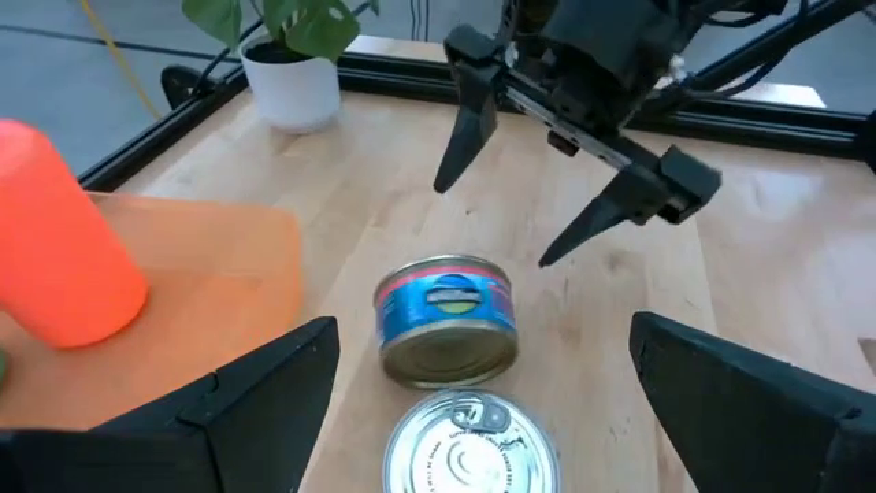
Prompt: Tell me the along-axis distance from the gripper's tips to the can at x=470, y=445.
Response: 8.0 centimetres

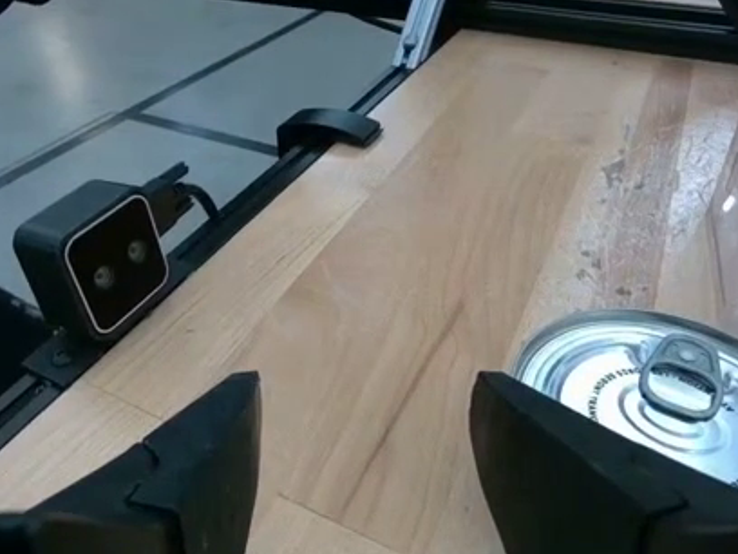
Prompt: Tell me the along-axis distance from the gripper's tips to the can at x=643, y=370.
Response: 5.7 centimetres

